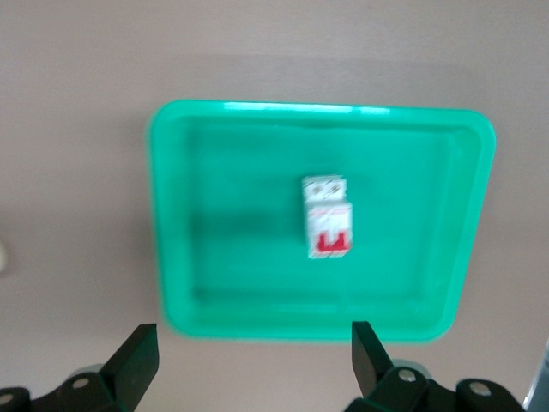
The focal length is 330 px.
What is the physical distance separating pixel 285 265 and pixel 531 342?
336 millimetres

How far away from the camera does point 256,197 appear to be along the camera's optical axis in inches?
14.15

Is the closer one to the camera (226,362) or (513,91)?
(513,91)

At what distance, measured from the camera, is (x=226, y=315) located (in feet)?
1.300

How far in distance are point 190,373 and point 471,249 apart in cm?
37.5

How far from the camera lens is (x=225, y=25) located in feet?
1.010

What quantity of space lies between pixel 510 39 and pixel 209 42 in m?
0.286

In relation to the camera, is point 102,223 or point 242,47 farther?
point 102,223

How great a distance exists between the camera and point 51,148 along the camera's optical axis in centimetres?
34.2

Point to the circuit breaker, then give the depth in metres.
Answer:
[325, 218], 0.301 metres

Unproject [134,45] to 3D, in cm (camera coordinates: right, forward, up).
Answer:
(-13.5, 31.2, 15.3)

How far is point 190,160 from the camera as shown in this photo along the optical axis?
346 mm

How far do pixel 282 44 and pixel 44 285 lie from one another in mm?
385

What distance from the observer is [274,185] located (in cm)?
35.5

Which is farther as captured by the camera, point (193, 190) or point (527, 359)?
point (527, 359)

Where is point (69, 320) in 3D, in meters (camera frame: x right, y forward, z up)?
(-0.258, 0.408, -0.141)

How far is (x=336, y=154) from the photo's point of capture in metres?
0.345

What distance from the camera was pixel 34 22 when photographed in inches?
12.02
